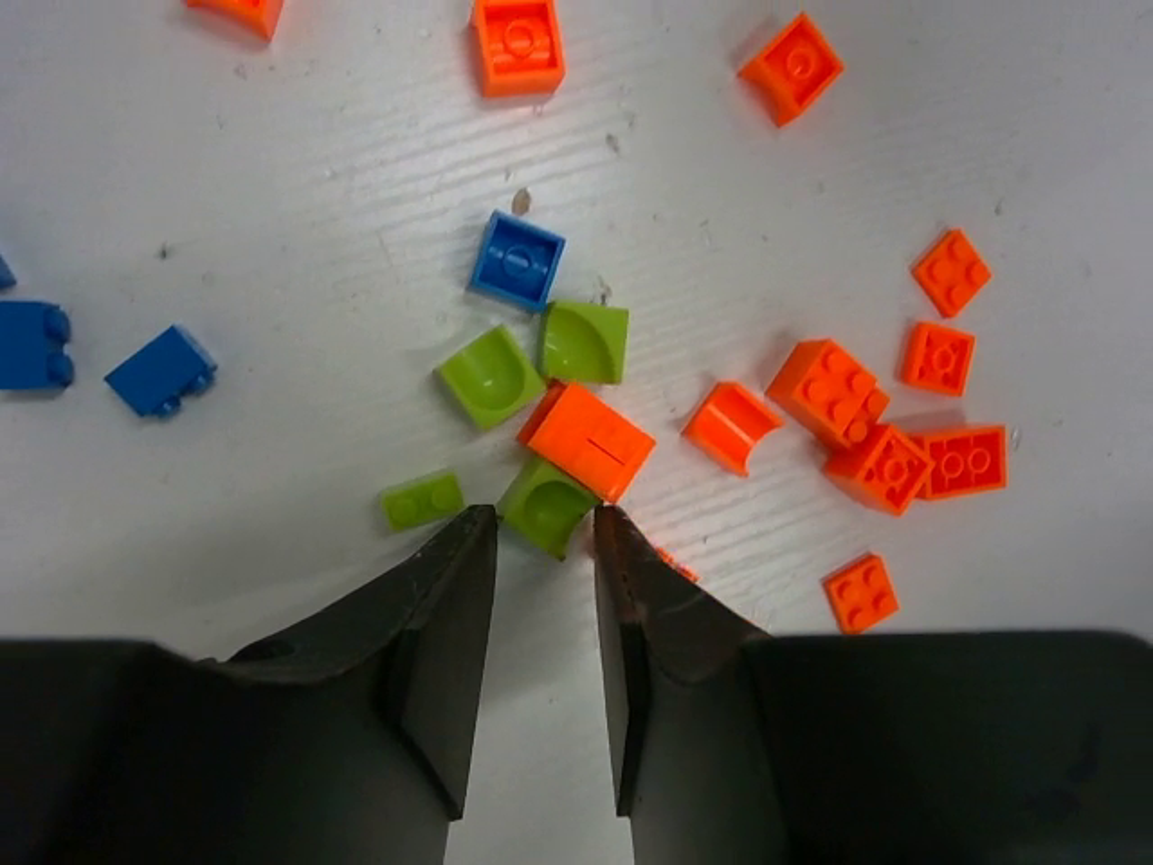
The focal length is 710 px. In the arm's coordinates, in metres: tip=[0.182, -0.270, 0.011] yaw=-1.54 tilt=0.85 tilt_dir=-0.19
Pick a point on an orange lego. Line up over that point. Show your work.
Orange lego: at (950, 274)
Going straight down, the gripper lands at: (550, 518)
Gap right in the image ≈ 0.101 m
Gap up in the image ≈ 0.055 m
Image right, in the arm's axes = (cos(yaw), sin(yaw)) = (cos(-1.54), sin(-1.54)) = (0.031, -1.000)
Image up, in the arm's axes = (-sin(yaw), cos(yaw)) = (1.000, 0.031)
Move = gap right × image right + gap up × image up = 0.101 × (0.031, -1.000) + 0.055 × (1.000, 0.031) = (0.058, -0.099) m
New position = tip + move = (0.182, -0.270) + (0.058, -0.099) = (0.240, -0.369) m
Distance to move = √(0.058² + (-0.099)²) = 0.115 m
Lined up before moving (within 0.02 m)? 0.115 ≥ 0.02, so no
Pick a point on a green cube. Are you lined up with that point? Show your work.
Green cube: at (490, 377)
Going straight down, the gripper lands at: (550, 518)
Gap right in the image ≈ -0.012 m
Gap up in the image ≈ 0.029 m
Image right, in the arm's axes = (cos(yaw), sin(yaw)) = (cos(-1.54), sin(-1.54)) = (0.031, -1.000)
Image up, in the arm's axes = (-sin(yaw), cos(yaw)) = (1.000, 0.031)
Move = gap right × image right + gap up × image up = -0.012 × (0.031, -1.000) + 0.029 × (1.000, 0.031) = (0.029, 0.013) m
New position = tip + move = (0.182, -0.270) + (0.029, 0.013) = (0.211, -0.257) m
Distance to move = √(0.029² + 0.013²) = 0.032 m
Lined up (within 0.02 m)? 0.032 ≥ 0.02, so no
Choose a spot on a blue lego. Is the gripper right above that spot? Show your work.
Blue lego: at (170, 370)
Going straight down, the gripper lands at: (550, 518)
Gap right in the image ≈ -0.072 m
Gap up in the image ≈ 0.031 m
Image right, in the arm's axes = (cos(yaw), sin(yaw)) = (cos(-1.54), sin(-1.54)) = (0.031, -1.000)
Image up, in the arm's axes = (-sin(yaw), cos(yaw)) = (1.000, 0.031)
Move = gap right × image right + gap up × image up = -0.072 × (0.031, -1.000) + 0.031 × (1.000, 0.031) = (0.029, 0.073) m
New position = tip + move = (0.182, -0.270) + (0.029, 0.073) = (0.211, -0.197) m
Distance to move = √(0.029² + 0.073²) = 0.079 m
Lined up (within 0.02 m)? 0.079 ≥ 0.02, so no
